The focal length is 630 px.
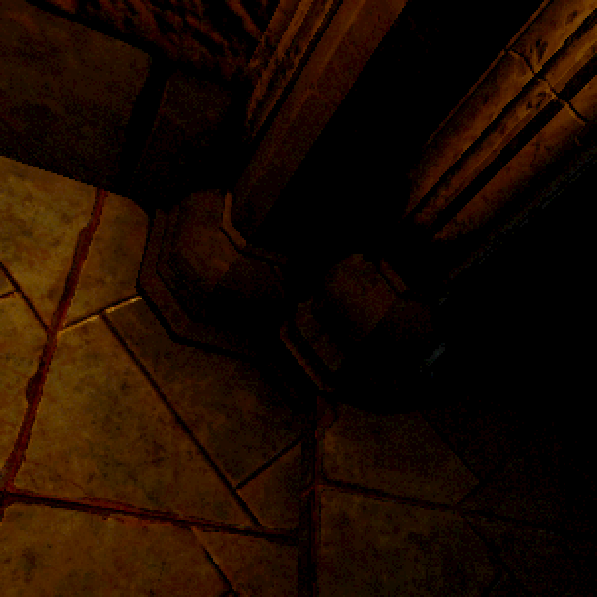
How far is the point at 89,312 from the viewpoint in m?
1.72

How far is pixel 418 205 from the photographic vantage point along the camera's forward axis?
1518mm

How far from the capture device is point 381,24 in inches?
46.0

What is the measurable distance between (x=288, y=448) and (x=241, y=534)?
0.88 ft

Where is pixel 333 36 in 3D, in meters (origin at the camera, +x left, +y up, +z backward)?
(-0.08, 0.55, -1.28)

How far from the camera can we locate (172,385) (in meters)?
1.72

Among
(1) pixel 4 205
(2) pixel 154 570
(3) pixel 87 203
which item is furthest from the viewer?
(3) pixel 87 203

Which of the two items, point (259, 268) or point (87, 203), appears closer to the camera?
point (259, 268)

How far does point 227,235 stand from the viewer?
1704 mm

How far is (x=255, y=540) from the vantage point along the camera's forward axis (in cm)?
161

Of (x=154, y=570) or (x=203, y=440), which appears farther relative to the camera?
(x=203, y=440)

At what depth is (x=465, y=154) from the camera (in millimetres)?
1380

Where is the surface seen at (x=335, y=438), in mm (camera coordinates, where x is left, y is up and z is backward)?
(-107, -372, -1743)

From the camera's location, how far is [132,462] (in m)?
1.57

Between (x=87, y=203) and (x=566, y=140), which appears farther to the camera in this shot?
(x=87, y=203)

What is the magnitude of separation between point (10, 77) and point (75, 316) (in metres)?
0.65

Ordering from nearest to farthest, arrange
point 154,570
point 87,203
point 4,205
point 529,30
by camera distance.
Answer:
point 529,30 < point 154,570 < point 4,205 < point 87,203

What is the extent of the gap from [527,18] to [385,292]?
29.5 inches

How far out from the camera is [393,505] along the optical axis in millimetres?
1714

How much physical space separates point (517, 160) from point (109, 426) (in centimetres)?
114

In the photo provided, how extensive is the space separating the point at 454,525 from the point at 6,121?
1.67 metres

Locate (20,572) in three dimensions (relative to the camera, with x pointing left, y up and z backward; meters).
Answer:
(0.56, -0.55, -1.36)

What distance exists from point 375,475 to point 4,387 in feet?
3.15
